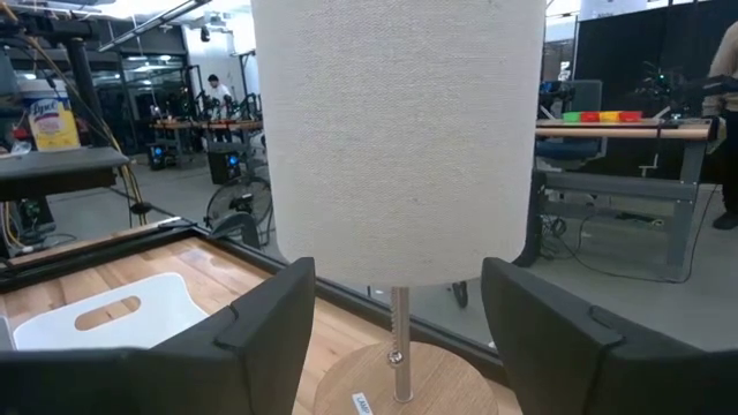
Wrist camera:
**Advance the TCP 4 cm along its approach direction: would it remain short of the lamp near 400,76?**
Yes.

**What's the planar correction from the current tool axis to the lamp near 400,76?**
0.4 cm right, then 5.3 cm up.

